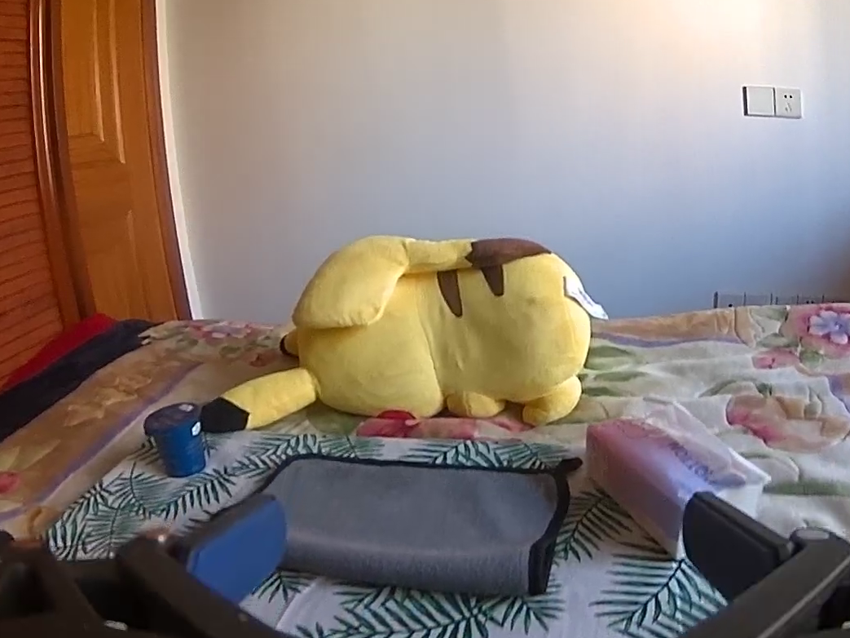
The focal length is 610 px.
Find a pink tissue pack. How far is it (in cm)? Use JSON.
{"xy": [654, 460], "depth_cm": 46.7}
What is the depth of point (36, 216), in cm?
80.3
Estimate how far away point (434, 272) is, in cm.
74.4
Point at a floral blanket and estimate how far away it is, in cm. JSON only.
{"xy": [816, 393], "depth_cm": 70.5}
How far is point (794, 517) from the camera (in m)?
0.486
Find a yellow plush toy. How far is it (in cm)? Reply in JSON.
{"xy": [400, 324], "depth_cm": 72.0}
